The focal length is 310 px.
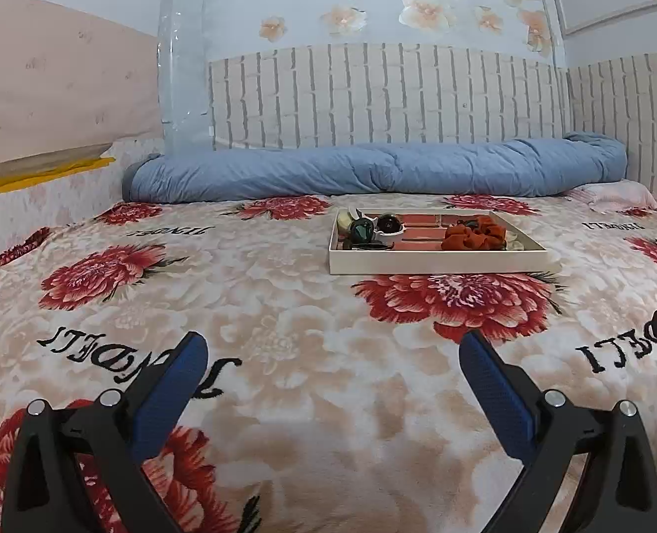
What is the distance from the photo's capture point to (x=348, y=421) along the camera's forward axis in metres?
0.193

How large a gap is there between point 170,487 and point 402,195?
0.903 meters

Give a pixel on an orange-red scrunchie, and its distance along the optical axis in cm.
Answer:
[474,235], 40.6 cm

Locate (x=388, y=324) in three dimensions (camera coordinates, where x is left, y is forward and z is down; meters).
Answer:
(-0.060, 0.304, 0.059)

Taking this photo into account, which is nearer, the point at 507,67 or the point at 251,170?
the point at 251,170

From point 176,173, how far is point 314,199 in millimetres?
518

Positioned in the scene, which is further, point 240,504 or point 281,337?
point 281,337

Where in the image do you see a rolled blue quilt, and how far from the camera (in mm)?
(372,173), 905 mm

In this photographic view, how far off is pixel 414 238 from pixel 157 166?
3.208ft

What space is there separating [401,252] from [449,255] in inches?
2.62

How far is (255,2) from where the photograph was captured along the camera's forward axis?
1012 mm

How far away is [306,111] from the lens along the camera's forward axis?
1.233m

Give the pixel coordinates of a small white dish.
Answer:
(390,238)

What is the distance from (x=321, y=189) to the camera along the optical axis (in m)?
0.929

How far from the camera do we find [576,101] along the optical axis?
1.000m

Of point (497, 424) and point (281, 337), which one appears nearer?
point (497, 424)

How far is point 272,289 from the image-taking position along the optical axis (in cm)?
37.5

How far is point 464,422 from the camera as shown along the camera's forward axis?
0.586ft

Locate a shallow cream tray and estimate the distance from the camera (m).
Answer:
(436,264), 0.394 m

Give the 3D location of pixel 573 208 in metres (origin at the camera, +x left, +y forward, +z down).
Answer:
(-0.771, 0.727, -0.169)

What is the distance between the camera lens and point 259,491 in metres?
0.140

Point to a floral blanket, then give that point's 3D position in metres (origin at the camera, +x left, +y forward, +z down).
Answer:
(257, 320), at (0.073, 0.313, 0.056)
